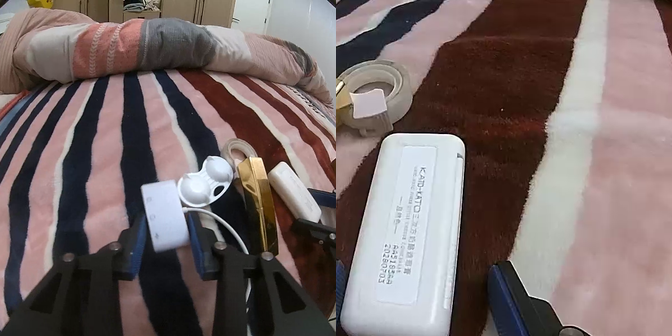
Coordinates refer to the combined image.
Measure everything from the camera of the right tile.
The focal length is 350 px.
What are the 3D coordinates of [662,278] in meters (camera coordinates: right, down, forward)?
(0.065, 0.041, 0.122)

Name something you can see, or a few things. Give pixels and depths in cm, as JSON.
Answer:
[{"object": "white flat case", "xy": [407, 236], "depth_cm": 11.0}]

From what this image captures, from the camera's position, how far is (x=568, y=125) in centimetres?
16.8

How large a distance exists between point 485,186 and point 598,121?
0.234 ft

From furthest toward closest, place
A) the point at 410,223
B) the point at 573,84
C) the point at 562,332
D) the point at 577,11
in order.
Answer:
the point at 577,11, the point at 573,84, the point at 410,223, the point at 562,332

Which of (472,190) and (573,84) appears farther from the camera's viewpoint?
(573,84)

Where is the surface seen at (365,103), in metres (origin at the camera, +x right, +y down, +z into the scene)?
(-0.064, -0.031, 0.151)

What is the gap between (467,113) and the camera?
167mm

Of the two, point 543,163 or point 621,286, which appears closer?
point 621,286

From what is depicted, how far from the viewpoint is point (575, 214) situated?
0.137 metres

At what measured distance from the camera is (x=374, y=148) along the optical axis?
15.0 centimetres

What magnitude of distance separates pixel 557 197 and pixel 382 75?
110mm

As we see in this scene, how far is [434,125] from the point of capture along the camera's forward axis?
0.525 feet

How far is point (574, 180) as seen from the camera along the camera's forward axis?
0.147 meters

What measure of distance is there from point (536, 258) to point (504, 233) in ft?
0.052

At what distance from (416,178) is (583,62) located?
14.0cm

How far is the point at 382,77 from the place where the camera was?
0.173 m

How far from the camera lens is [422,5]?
0.254 m
